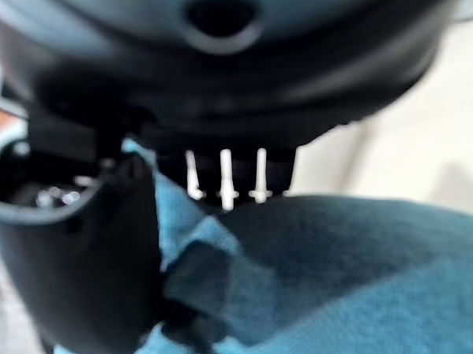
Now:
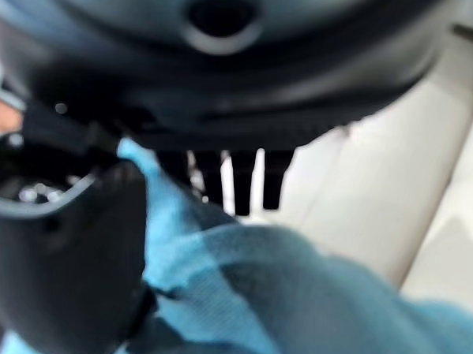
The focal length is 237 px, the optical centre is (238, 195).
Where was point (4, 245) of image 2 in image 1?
on the gripper
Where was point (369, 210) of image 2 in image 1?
[315, 164]
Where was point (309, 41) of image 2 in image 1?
on the gripper
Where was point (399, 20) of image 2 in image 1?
on the gripper
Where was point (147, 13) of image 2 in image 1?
on the gripper
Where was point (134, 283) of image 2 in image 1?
on the gripper
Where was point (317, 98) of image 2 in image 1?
on the gripper
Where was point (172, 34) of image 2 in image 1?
on the gripper
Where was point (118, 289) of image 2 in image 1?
on the gripper
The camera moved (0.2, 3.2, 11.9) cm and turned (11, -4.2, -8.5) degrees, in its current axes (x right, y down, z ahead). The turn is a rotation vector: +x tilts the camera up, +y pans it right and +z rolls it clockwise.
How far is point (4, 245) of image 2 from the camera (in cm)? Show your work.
Match in image 1: it moves with the camera, so can't triangulate
Estimated depth ≈ 4.9 cm
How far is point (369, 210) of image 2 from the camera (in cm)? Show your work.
Match in image 1: (315, 164)
Lens distortion: small
Corrected for the turn = (315, 164) rotated by (-11, 4.2, 8.5) degrees = (335, 223)
Disparity in x = 335 - 369 = -34 px
Pixels from centre = 335 - 238 = 97 px
Depth = (focal length * move right - pixels from centre * move ahead) / disparity = (237 * 0.2 - 97 * 11.9) / (-34) = (47.4 - 1154.3) / (-34) = -1106.9 / (-34) = 32.6 cm
